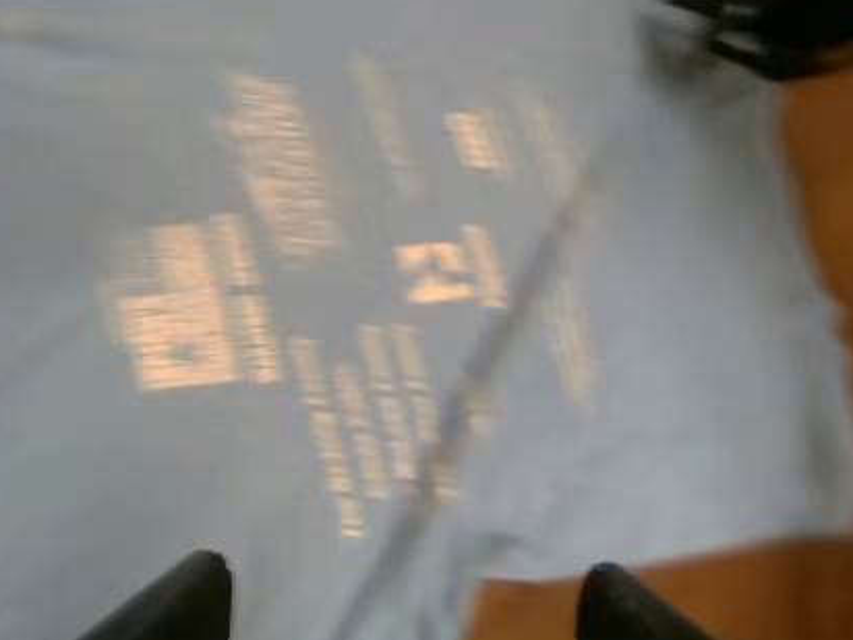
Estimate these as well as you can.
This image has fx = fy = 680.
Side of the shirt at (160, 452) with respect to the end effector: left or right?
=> Left
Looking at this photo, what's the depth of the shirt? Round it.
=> About 0.33m
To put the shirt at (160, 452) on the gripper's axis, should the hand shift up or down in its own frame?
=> Down
